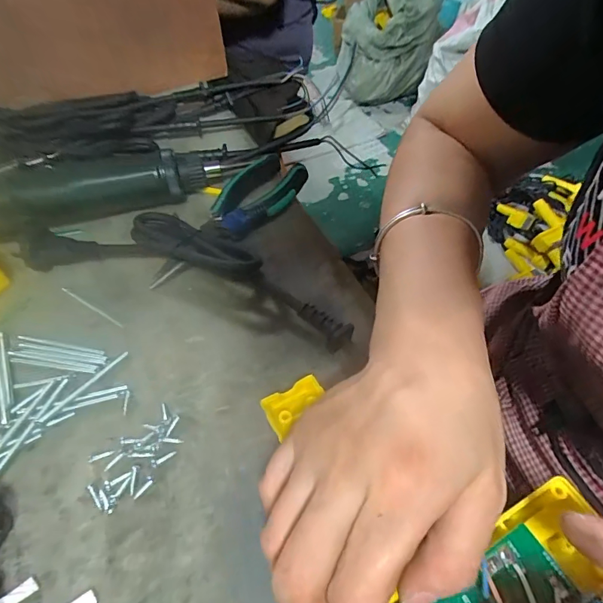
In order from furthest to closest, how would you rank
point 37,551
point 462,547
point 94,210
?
1. point 94,210
2. point 37,551
3. point 462,547

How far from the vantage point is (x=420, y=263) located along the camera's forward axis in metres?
0.235

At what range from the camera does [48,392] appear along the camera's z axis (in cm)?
25.0

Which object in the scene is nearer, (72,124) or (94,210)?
(94,210)

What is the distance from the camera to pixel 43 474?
225 millimetres

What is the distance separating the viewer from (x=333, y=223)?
1.591 m

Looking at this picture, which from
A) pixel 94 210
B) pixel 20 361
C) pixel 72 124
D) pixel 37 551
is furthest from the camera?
pixel 72 124

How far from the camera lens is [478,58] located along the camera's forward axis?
26.2 centimetres

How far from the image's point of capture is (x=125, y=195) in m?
0.340

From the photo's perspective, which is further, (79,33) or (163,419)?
(79,33)

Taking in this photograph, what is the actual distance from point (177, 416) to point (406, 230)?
17.7 cm

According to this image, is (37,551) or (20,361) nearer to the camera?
(37,551)

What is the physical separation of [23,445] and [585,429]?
36.6 centimetres

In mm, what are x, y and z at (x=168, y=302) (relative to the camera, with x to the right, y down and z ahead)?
(-96, 1, 298)

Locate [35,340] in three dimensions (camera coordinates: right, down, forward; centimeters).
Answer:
(-17.9, 2.6, 27.9)

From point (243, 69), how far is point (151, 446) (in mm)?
956

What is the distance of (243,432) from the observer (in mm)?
235

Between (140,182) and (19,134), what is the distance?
0.151 meters

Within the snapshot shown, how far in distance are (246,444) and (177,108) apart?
0.367 meters

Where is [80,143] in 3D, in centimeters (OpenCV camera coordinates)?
(-21.3, -15.2, 39.9)

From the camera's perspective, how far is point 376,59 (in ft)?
6.731

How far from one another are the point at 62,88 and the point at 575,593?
59.4 cm

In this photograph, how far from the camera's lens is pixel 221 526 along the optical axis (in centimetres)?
20.6
